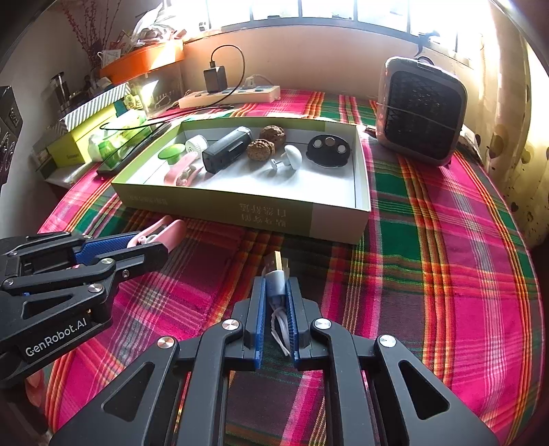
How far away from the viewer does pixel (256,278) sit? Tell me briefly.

Somewhere near 4.6 inches.

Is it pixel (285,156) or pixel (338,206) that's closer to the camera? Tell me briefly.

Pixel (338,206), by the look of it.

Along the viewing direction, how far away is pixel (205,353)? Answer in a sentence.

Its depth is about 2.4 inches.

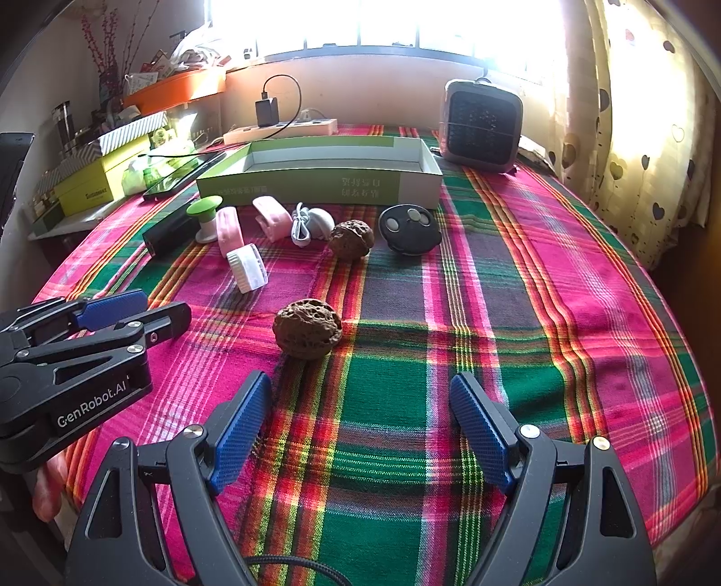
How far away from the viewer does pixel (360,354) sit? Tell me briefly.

Somewhere near 5.3 inches.

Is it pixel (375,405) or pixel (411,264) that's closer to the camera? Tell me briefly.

Pixel (375,405), by the look of it.

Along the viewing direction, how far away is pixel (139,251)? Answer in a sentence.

Its depth is about 8.2 inches.

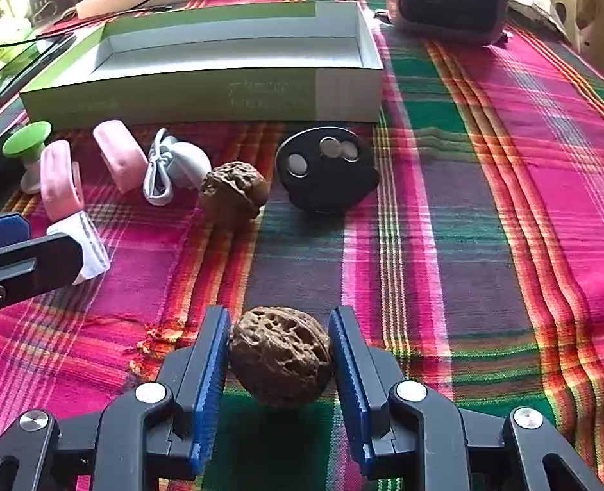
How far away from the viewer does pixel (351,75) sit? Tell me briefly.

Somewhere near 7.8 inches.

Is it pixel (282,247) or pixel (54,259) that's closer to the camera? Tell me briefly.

Pixel (54,259), by the look of it.

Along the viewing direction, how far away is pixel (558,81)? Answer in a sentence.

Its depth is about 11.0 inches.

